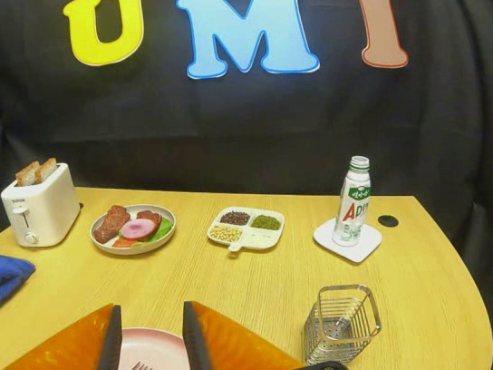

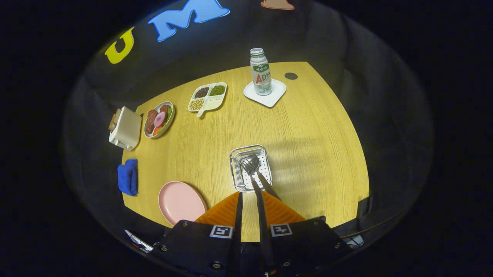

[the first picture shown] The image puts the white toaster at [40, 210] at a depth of 480mm.
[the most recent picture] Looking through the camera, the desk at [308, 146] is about 316mm away.
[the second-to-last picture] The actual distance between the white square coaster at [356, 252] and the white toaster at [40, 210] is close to 647mm.
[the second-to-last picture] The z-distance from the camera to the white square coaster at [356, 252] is 546mm.
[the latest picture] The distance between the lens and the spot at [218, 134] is 378mm.
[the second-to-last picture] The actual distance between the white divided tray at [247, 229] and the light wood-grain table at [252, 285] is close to 168mm.
